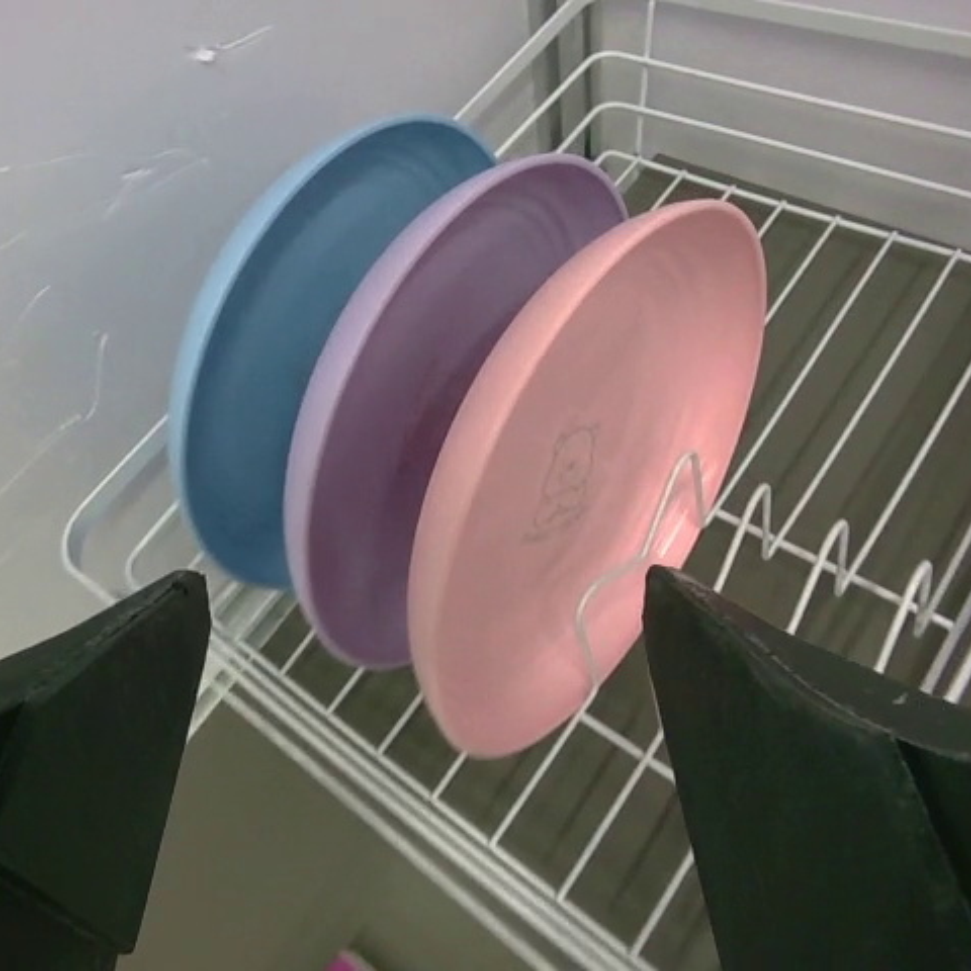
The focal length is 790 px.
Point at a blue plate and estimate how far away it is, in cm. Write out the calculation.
Pixel: (300, 251)
Edge pixels: (196, 537), (399, 118)
Span in the image = √((399 − 196)² + (537 − 118)²) = 466 px
Actual span ≈ 16.0 cm
Distance = focal length × actual span / span in the image = 790 × 16.0 / 466 = 27.1 cm
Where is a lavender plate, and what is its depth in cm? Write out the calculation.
Pixel: (421, 322)
Edge pixels: (310, 618), (534, 156)
Span in the image = √((534 − 310)² + (618 − 156)²) = 513 px
Actual span ≈ 15.8 cm
Distance = focal length × actual span / span in the image = 790 × 15.8 / 513 = 24.3 cm
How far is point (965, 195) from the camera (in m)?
0.38
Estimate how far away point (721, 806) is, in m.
0.11
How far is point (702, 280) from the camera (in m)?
0.27
